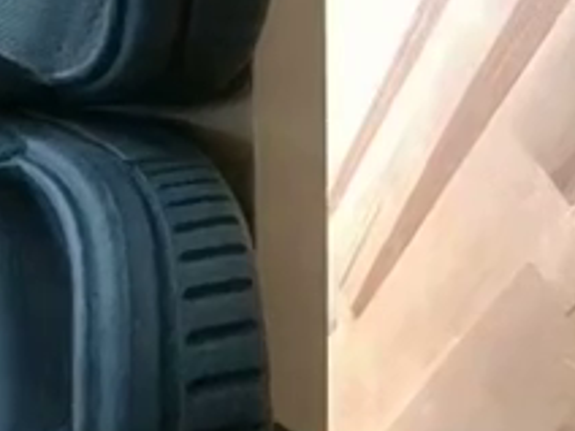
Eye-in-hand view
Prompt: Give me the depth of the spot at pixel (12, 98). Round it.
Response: Roughly 5in

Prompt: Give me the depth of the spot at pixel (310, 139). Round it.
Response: Roughly 5in

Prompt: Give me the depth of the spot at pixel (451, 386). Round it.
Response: Roughly 13in

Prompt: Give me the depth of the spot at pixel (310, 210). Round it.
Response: Roughly 5in

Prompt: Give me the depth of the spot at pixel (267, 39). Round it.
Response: Roughly 5in

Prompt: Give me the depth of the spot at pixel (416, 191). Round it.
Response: Roughly 14in

